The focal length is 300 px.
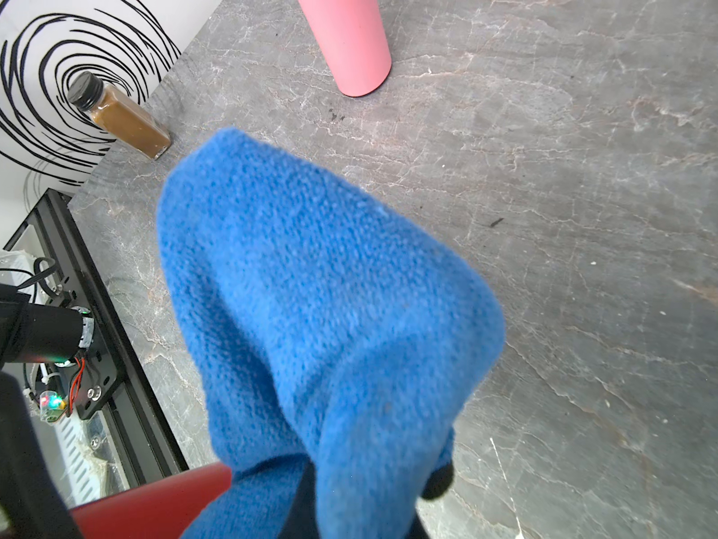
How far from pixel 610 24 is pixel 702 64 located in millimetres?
74

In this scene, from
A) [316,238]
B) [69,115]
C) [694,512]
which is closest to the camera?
[316,238]

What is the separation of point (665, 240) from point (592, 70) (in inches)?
5.73

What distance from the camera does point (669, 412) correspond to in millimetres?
190

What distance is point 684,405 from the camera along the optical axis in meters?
0.189

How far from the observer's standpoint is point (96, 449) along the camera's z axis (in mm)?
328

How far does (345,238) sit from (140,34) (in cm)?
67.6

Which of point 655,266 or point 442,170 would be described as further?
point 442,170

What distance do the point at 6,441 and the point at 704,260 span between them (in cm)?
36.0

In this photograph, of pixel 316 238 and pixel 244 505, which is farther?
pixel 244 505

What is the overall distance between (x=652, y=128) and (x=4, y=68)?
0.772m

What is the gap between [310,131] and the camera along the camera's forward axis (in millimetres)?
349

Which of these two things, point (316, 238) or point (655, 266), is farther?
point (655, 266)

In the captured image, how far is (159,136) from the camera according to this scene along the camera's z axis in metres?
0.418

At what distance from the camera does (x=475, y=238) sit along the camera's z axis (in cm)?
25.5

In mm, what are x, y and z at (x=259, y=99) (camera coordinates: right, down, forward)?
(-133, -209, 394)

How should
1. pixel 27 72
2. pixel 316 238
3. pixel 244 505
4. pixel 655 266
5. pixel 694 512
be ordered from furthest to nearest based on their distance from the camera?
pixel 27 72
pixel 655 266
pixel 694 512
pixel 244 505
pixel 316 238

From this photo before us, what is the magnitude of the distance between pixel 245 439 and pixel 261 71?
45.0 centimetres

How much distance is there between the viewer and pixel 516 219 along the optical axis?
9.77 inches

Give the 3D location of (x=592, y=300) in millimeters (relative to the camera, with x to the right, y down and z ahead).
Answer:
(164, 20, 218)

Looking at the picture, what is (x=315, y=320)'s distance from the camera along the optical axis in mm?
63

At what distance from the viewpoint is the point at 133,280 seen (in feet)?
1.270

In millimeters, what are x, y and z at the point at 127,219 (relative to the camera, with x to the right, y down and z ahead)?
(-336, -68, 425)
